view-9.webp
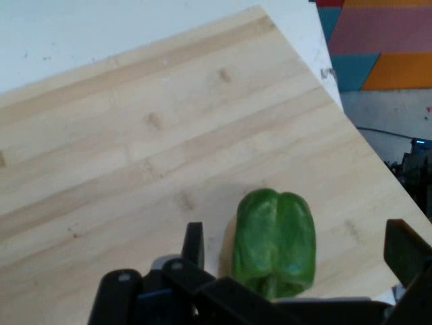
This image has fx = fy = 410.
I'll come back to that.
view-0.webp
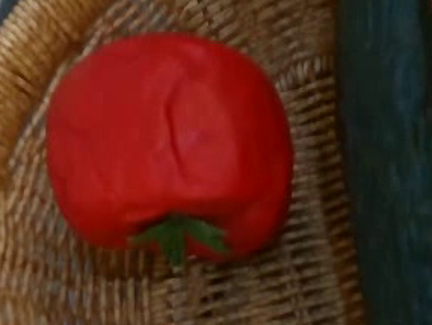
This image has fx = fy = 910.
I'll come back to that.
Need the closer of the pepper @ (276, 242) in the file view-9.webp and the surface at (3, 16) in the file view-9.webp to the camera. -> The pepper @ (276, 242) in the file view-9.webp.
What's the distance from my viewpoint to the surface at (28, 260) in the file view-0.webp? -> About 305 millimetres.
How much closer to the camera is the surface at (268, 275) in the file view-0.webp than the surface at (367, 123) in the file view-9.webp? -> 836 millimetres.
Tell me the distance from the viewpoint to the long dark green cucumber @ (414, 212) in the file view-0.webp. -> About 245 millimetres.
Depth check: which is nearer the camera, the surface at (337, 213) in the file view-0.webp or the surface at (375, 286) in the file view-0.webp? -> The surface at (375, 286) in the file view-0.webp.
